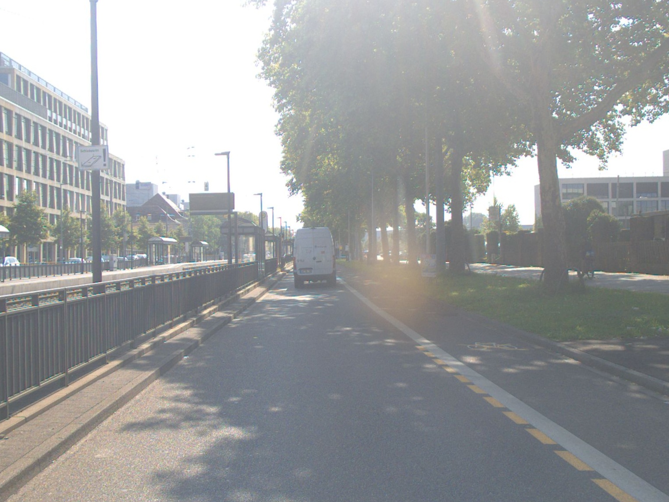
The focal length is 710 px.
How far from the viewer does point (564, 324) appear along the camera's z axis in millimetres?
13145

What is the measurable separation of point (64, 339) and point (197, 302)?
27.6 ft

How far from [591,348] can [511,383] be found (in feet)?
10.1

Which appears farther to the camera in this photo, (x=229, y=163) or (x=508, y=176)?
(x=508, y=176)

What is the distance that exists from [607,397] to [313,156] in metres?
40.6

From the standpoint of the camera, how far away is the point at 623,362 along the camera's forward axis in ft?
31.3

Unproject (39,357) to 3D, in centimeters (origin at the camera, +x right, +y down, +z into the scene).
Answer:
(-269, 93, 642)

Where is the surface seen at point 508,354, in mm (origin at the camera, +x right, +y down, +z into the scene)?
(2627, 1494, 10833)

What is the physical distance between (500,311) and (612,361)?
6231 mm

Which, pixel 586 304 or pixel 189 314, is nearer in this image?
pixel 189 314

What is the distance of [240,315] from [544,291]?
8.76m

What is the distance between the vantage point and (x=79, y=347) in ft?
24.9

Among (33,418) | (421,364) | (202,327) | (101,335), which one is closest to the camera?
(33,418)

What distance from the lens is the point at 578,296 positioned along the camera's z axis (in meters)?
19.1

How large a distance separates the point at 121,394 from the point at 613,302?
1331cm

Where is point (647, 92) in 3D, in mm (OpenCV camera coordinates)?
(11007, -5324, 25344)

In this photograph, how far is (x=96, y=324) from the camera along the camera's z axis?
8138mm

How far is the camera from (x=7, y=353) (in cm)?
569

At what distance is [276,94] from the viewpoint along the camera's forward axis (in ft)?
79.8

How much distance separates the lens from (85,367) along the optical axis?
7944 mm

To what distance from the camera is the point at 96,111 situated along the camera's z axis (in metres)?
8.93

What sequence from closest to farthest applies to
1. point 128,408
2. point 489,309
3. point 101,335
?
point 128,408 < point 101,335 < point 489,309

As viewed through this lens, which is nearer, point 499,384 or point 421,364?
point 499,384
